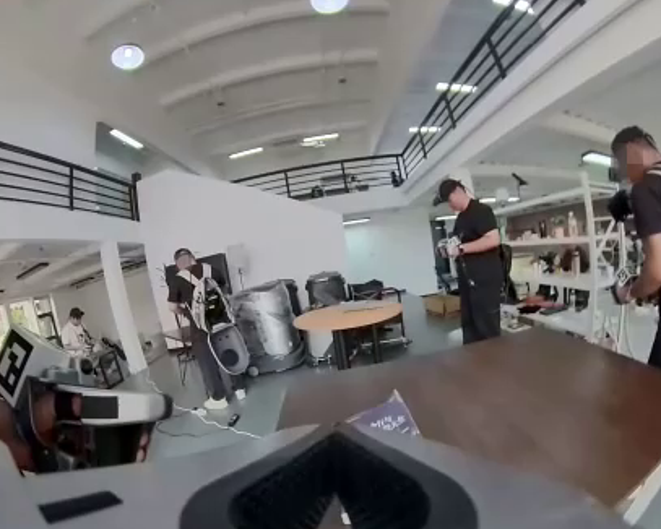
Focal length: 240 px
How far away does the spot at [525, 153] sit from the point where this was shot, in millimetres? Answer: 3279 mm.
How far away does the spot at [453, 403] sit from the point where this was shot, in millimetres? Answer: 553 mm.
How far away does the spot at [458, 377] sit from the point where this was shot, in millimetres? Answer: 683 mm.
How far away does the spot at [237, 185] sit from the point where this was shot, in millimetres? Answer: 4234 mm.
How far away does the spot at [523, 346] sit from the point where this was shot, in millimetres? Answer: 776 mm.
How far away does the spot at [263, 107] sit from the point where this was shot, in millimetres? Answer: 6493 mm.
